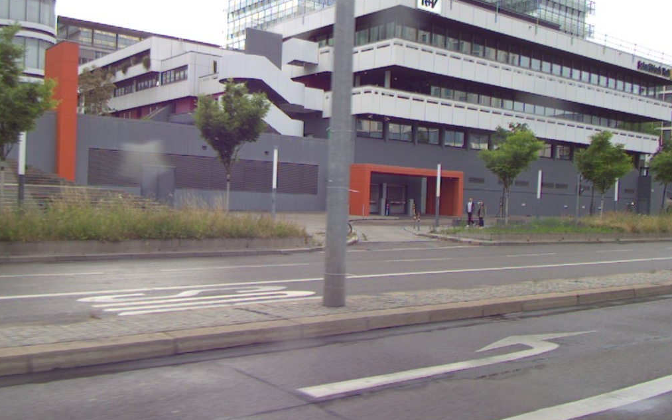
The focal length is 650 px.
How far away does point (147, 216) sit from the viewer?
1951cm

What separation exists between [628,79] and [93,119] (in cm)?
6423

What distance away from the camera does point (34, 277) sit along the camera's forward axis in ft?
37.9

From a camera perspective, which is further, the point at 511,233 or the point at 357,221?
the point at 357,221

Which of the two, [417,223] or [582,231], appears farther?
[417,223]

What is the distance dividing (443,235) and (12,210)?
738 inches

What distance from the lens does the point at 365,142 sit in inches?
2148

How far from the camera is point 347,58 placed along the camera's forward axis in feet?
28.3

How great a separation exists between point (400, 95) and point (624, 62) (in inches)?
1317

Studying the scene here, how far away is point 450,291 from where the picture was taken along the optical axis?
9.99m

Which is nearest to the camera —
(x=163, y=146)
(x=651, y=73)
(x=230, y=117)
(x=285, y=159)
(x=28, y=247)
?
(x=28, y=247)

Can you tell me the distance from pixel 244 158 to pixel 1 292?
3757cm

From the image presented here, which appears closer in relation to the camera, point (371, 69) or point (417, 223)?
point (417, 223)

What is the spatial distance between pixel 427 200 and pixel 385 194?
24.7ft

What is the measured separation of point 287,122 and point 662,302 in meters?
42.6

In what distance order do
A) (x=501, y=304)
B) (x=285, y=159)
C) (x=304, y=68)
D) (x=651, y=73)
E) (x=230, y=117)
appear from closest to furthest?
(x=501, y=304) < (x=230, y=117) < (x=285, y=159) < (x=304, y=68) < (x=651, y=73)

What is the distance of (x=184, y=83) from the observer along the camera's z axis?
71.3 metres

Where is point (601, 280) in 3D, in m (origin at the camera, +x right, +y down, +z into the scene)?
(4.57, 1.19, 12.29)

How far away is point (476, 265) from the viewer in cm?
1656

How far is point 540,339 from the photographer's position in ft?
25.2

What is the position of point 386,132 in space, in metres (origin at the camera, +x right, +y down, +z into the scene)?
(4.10, -6.31, 56.48)

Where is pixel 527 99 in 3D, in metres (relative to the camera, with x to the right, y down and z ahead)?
(20.56, -11.63, 75.32)

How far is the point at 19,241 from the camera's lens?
16.4 metres
